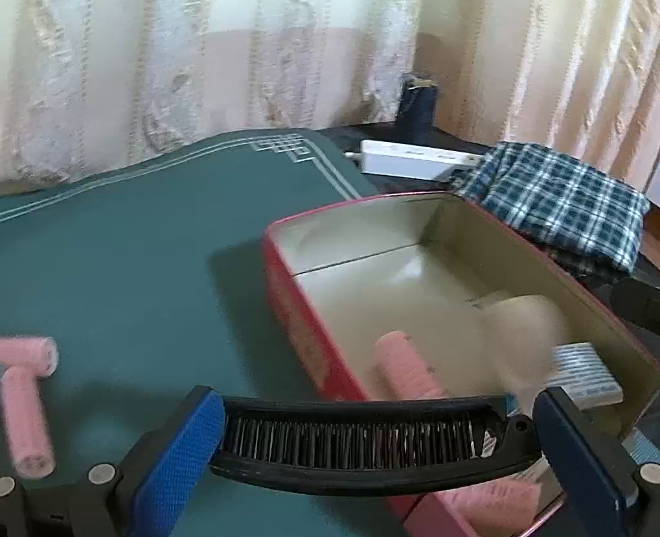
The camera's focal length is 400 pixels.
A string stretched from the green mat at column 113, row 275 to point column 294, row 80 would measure 36.6 centimetres.
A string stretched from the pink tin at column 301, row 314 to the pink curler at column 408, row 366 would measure 6.9 centimetres.
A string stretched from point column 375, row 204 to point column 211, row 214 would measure 16.8 centimetres.
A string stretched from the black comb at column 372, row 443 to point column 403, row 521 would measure 10.2 centimetres.
